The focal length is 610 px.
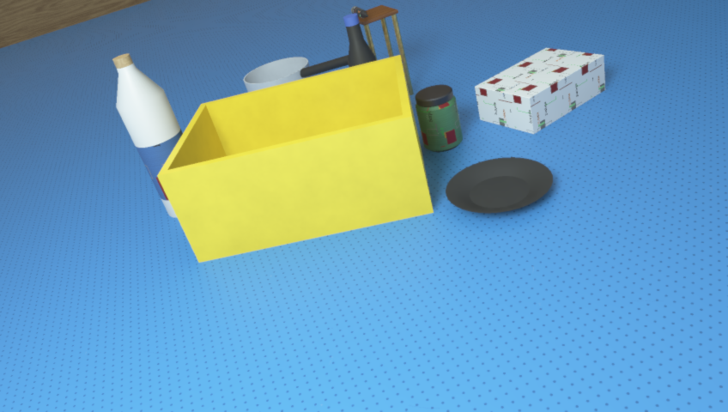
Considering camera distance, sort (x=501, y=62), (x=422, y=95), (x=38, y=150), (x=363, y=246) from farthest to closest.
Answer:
1. (x=38, y=150)
2. (x=501, y=62)
3. (x=422, y=95)
4. (x=363, y=246)

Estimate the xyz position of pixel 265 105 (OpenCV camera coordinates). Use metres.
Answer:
(-0.191, -0.196, 1.184)

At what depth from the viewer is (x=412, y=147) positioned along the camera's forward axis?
91.5cm

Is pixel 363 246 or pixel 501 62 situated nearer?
pixel 363 246

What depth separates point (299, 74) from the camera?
148.6 cm

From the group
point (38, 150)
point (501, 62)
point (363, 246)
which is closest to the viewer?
point (363, 246)

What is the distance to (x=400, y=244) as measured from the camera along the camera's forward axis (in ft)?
3.027

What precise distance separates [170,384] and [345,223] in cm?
35.8

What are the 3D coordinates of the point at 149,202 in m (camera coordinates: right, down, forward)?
(-0.449, -0.008, 1.279)

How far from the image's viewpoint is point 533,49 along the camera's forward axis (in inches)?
58.31

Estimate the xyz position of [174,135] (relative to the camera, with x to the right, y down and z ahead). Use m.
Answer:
(-0.348, -0.130, 1.120)

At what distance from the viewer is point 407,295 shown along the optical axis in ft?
2.681

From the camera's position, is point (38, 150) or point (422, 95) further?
point (38, 150)

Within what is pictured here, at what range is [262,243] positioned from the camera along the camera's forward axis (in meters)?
1.003

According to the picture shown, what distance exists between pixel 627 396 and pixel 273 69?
49.48 inches

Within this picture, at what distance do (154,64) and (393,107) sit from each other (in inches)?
58.56

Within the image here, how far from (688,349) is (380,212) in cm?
48.1

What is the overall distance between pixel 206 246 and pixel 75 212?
493 millimetres

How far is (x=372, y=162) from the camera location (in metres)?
0.928

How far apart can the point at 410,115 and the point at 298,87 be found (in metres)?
0.347

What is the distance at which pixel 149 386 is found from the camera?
2.593 ft

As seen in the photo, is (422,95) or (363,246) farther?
(422,95)

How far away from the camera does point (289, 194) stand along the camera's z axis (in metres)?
0.956
